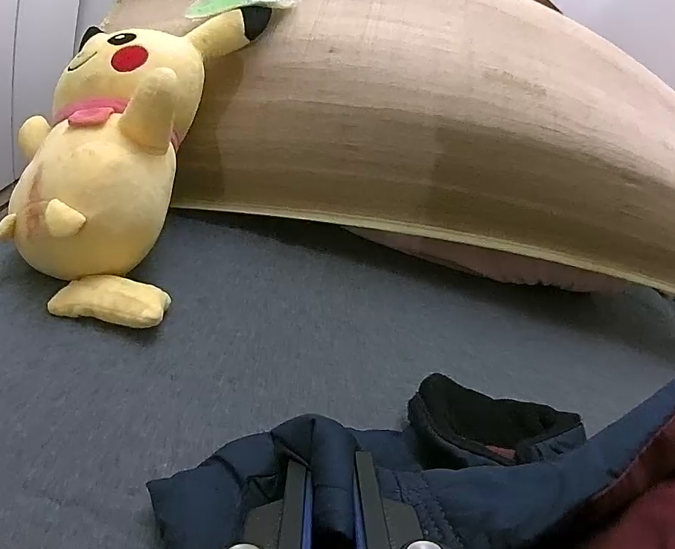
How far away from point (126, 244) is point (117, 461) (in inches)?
8.02

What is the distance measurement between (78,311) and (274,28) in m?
0.433

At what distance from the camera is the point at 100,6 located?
1.393 m

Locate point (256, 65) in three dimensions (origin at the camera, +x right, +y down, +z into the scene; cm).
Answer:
(-10.0, -27.1, 53.3)

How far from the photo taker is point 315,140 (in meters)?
0.550

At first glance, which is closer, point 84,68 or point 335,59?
point 84,68

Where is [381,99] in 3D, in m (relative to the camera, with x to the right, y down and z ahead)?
(0.055, -0.219, 0.533)

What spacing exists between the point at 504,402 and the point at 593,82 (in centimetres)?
55.4

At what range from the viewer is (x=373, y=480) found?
95mm

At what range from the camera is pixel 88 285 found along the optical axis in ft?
1.245

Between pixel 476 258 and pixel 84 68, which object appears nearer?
pixel 84 68

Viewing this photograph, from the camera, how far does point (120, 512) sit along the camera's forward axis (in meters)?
0.238

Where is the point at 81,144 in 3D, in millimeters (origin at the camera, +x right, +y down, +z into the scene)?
(-236, -130, 366)

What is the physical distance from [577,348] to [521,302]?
0.111m

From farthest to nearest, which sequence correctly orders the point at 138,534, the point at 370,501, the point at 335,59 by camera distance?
the point at 335,59 → the point at 138,534 → the point at 370,501

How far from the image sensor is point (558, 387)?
490 millimetres

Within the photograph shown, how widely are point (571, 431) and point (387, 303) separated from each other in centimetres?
26.1

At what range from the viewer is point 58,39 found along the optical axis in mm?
1323

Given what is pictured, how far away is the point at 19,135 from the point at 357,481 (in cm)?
55.4

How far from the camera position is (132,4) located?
56.5 centimetres

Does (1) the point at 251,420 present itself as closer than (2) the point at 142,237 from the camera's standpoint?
Yes

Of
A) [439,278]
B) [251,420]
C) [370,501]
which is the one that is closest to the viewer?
[370,501]

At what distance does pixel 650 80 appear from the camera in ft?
2.274
